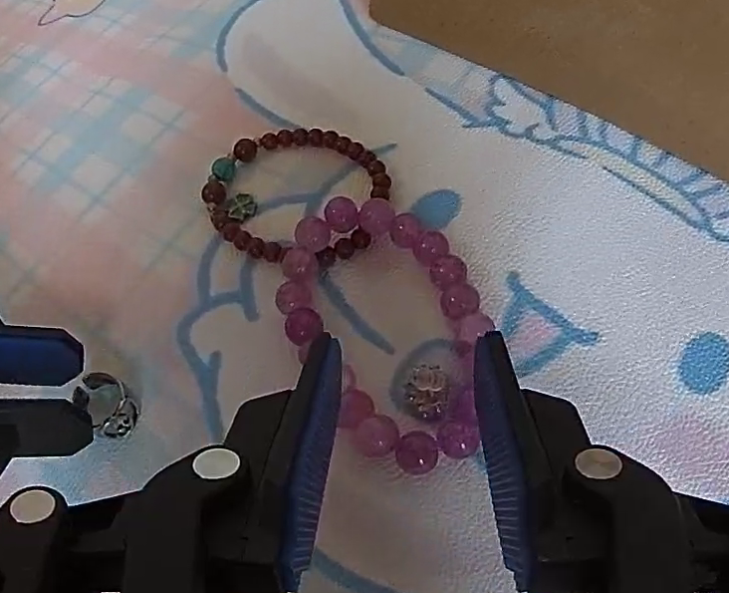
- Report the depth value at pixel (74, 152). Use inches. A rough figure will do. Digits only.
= 9
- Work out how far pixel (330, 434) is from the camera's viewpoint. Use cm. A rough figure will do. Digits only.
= 11
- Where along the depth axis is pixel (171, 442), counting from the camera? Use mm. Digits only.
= 156
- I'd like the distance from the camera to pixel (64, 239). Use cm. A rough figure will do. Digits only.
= 20
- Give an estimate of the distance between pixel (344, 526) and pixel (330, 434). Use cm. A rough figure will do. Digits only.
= 4
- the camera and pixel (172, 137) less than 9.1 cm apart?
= no
